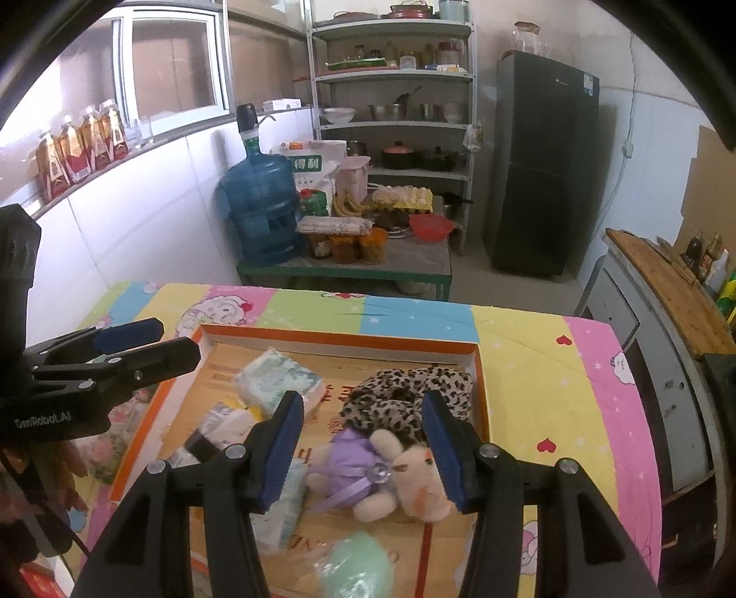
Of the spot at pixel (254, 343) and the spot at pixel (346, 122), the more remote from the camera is the spot at pixel (346, 122).
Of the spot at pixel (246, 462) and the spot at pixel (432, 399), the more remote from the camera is the spot at pixel (432, 399).
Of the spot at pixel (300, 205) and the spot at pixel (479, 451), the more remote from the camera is the spot at pixel (300, 205).
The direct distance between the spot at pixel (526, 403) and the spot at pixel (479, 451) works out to 8 inches.
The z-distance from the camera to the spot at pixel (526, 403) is 9 inches.
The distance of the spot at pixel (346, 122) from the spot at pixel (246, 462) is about 77 inches.
